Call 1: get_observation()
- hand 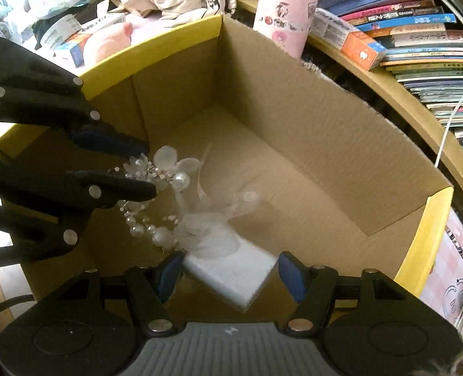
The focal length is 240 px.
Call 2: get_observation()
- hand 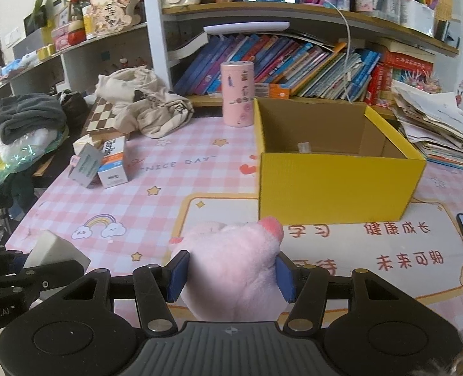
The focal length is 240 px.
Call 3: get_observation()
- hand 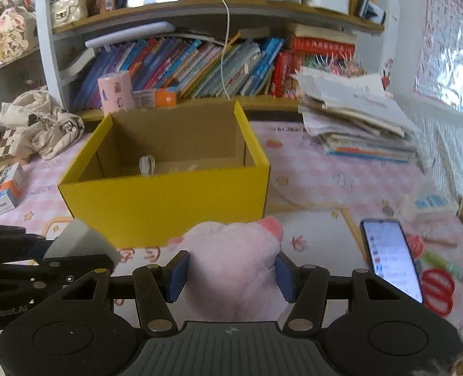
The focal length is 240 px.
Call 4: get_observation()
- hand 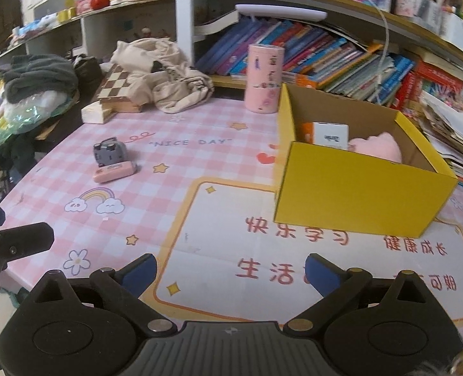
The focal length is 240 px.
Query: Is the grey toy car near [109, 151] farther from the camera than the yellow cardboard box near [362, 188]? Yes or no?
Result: Yes.
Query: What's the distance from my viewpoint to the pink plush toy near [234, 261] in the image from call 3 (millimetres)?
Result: 120
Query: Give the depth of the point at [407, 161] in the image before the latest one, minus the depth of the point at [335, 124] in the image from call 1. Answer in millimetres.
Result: 333
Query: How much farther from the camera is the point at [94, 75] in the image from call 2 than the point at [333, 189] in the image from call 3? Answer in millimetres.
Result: 411
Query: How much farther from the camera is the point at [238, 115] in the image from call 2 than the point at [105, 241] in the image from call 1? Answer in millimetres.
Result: 395
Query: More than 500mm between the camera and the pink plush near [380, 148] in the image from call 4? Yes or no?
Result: No.
